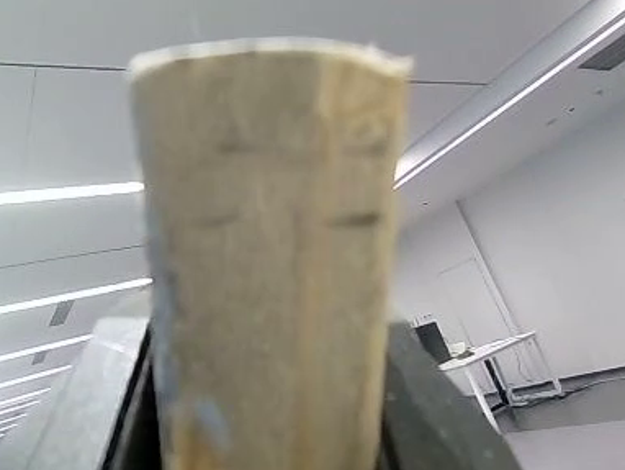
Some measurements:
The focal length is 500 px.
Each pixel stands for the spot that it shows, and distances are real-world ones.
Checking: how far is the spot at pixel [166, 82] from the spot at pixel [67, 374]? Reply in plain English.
Best guess: 1.7 in.
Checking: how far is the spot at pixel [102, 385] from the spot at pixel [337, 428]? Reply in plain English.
Best guess: 1.3 in.
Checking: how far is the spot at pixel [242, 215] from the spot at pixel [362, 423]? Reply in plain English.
Best guess: 1.2 in.
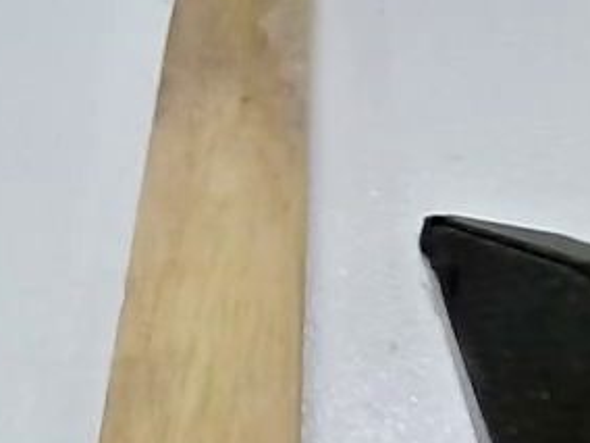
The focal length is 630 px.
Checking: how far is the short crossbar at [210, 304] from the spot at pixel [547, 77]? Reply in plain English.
Best guess: 2.7 in.
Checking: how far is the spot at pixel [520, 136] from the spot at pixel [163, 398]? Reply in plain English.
Best guess: 2.7 in.
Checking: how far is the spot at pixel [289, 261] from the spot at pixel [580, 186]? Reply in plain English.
Best guess: 1.8 in.
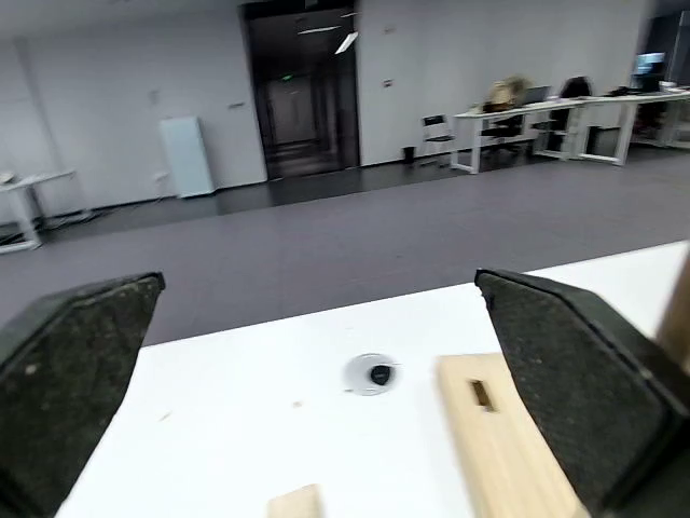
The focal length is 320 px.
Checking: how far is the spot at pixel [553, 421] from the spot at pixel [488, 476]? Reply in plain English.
Best guess: 7.6 in.
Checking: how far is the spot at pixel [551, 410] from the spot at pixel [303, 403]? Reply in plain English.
Best guess: 11.5 in.
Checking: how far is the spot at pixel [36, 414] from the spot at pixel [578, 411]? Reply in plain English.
Best guess: 3.7 in.
